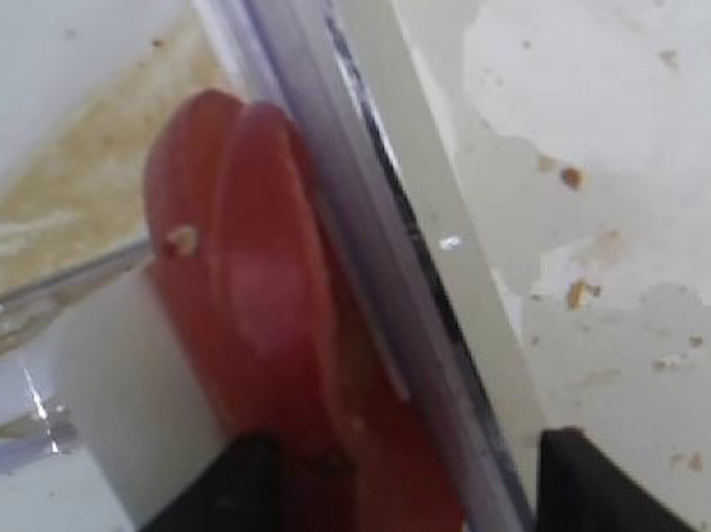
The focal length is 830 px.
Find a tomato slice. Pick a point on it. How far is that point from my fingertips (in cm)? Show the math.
Where the fingertips would meet: at (412, 493), depth ~ 12.1 cm
Tomato slice: at (254, 288), depth ~ 11.0 cm
Ahead = object depth - fingertip depth = 11.0 - 12.1 = -1.1 cm
Right of the fingertips ~ -2.1 cm
Down from the fingertips ~ -3.0 cm
Distance = sqrt(ahead**2 + right**2 + down**2) = sqrt((-1.1)**2 + (-2.1)**2 + (-3.0)**2) = 3.8 cm
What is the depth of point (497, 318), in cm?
16.8
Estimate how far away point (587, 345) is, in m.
0.170
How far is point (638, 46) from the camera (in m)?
0.150
